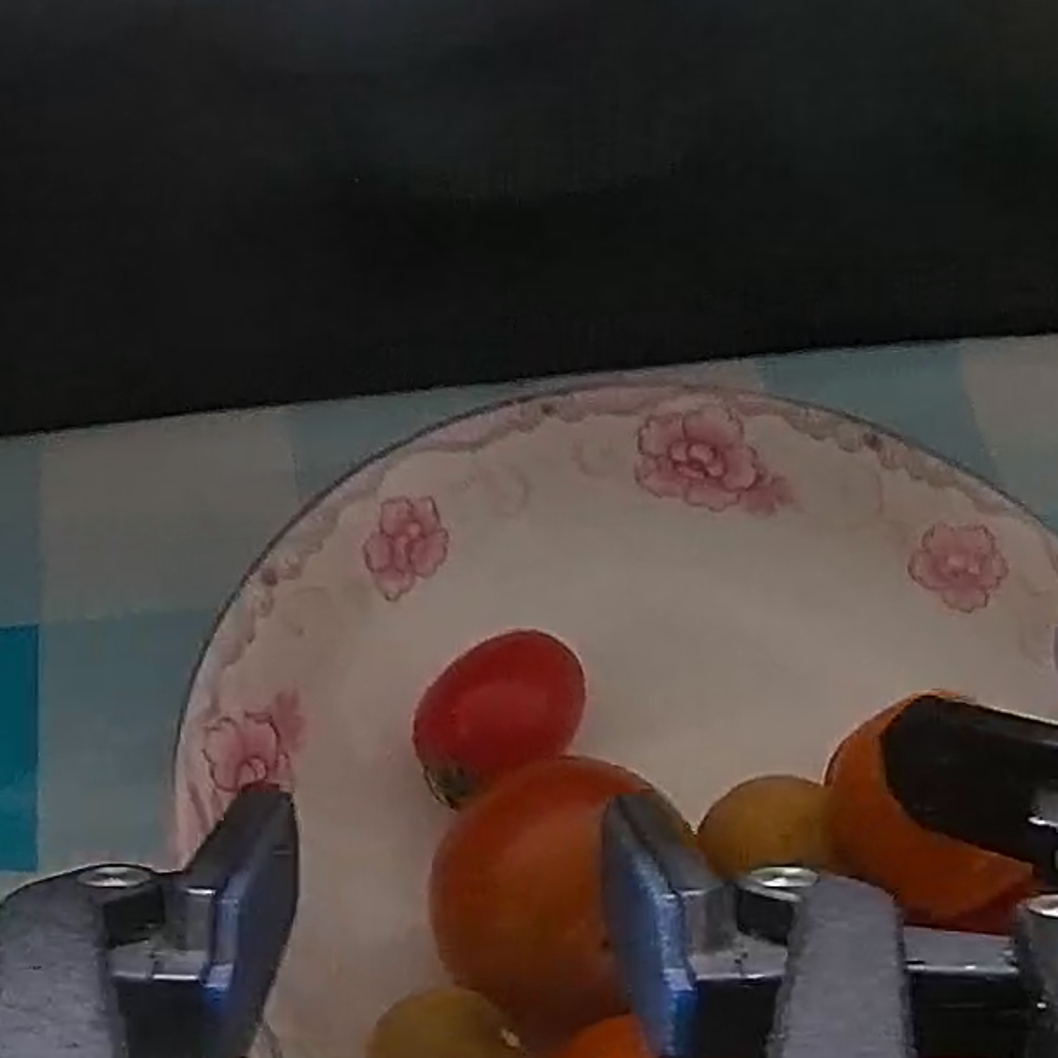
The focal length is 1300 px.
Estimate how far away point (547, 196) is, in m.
0.263
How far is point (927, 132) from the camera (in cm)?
26.6
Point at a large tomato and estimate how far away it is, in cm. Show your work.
Position in the image: (531, 895)
Endpoints: (516, 1031), (552, 757)
Apparent size = sqrt((552 - 516)**2 + (1031 - 757)**2) = 276 px
Actual size ~ 4.1 cm
Distance from the camera = focal length * actual size / apparent size = 1300 * 4.1 / 276 = 19.3 cm
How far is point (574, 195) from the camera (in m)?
0.264
